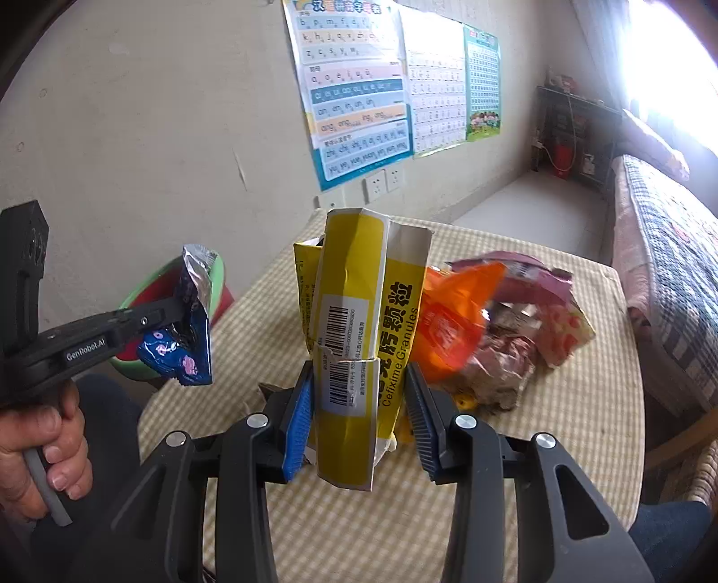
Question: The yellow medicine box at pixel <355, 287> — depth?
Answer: 10.2 centimeters

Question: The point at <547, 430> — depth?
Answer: 18.8 centimeters

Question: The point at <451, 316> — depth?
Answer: 17.8 centimeters

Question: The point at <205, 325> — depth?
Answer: 17.7 centimeters

